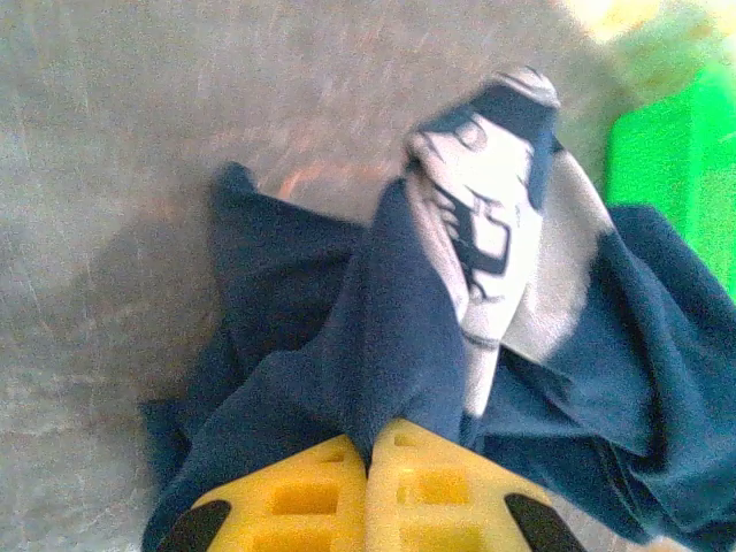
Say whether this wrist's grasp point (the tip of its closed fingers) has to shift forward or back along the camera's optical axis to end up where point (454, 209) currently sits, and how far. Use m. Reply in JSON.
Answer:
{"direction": "forward", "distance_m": 0.024}

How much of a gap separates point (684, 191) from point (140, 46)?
0.48 meters

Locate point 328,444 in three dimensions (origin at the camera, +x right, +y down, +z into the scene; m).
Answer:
(-0.006, 0.030, 0.082)

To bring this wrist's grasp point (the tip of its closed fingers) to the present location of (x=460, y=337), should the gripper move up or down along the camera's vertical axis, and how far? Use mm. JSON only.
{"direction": "up", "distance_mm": 20}

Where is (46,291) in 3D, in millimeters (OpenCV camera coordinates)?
(-134, 6, 190)

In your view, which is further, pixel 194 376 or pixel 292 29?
pixel 292 29

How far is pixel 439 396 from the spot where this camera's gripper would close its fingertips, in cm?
1.9

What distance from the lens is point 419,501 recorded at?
7.1 cm

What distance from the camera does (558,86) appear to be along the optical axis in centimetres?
45.9

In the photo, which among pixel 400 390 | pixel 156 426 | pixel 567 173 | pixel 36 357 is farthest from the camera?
pixel 156 426

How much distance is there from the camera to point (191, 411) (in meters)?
0.22

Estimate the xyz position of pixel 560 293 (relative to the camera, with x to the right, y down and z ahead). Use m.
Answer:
(0.064, 0.005, 0.146)

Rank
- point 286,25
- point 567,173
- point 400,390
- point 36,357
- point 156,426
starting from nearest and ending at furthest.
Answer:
point 400,390 < point 567,173 < point 36,357 < point 156,426 < point 286,25

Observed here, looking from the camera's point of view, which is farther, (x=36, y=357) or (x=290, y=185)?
(x=290, y=185)

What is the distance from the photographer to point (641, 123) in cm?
49.8

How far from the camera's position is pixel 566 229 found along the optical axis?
0.15m

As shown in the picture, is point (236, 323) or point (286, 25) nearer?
point (236, 323)

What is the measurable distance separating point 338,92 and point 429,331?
224 millimetres

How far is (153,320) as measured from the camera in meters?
0.22

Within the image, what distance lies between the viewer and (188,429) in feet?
0.70

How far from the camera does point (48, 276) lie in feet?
0.62

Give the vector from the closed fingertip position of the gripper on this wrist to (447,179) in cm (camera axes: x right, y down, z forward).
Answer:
(2.1, -6.0, 2.4)

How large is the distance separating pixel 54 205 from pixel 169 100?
2.83 inches

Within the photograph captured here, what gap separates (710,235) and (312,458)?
0.73 m

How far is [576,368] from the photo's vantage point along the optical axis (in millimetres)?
138

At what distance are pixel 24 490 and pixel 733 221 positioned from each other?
780mm
